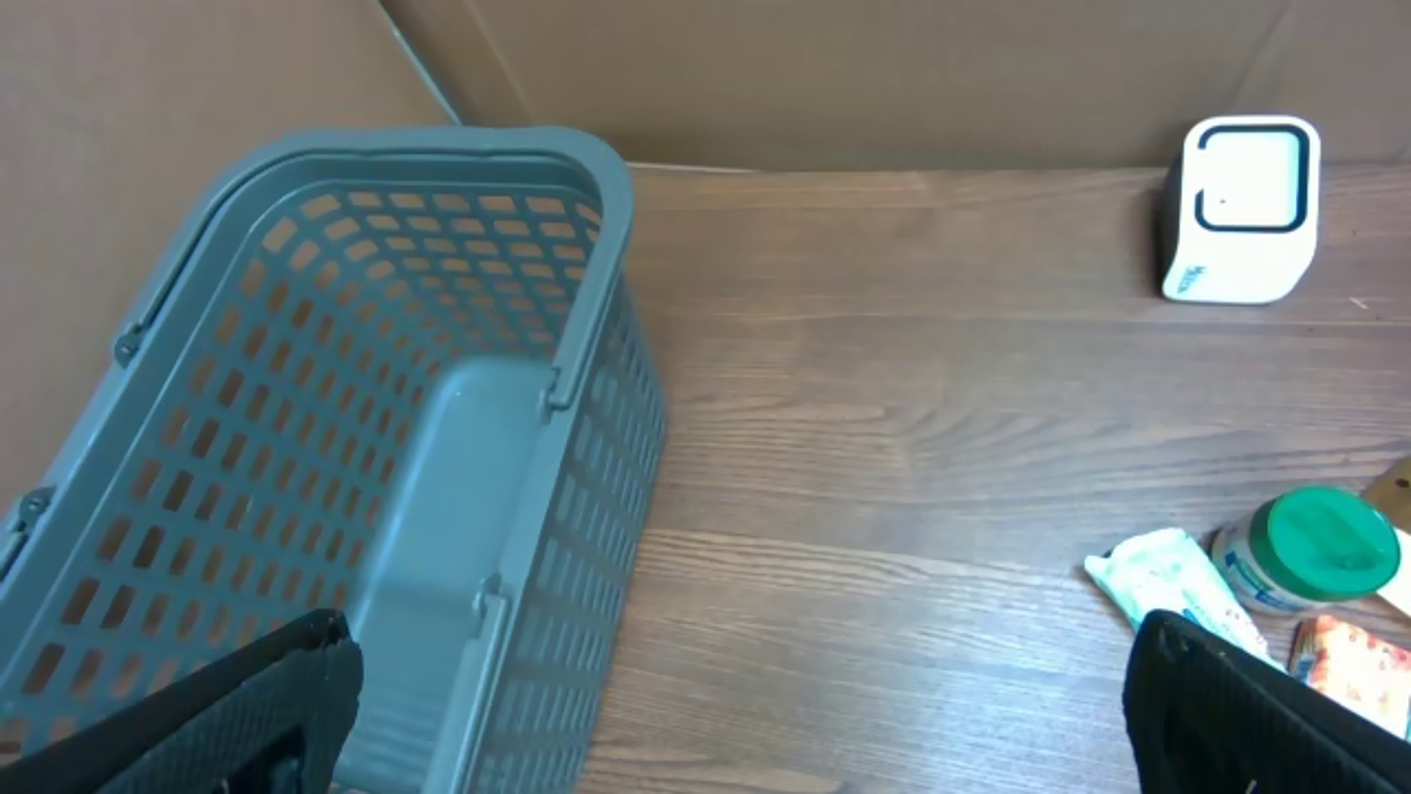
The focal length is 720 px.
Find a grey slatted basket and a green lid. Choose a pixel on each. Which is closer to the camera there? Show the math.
Grey slatted basket: at (364, 442), depth: about 59.8 cm
Green lid: at (1326, 548), depth: about 41.5 cm
Comparison: 41.5 < 59.8
Answer: green lid
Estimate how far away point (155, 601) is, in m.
0.441
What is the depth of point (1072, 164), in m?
0.668
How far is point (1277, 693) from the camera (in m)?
0.070
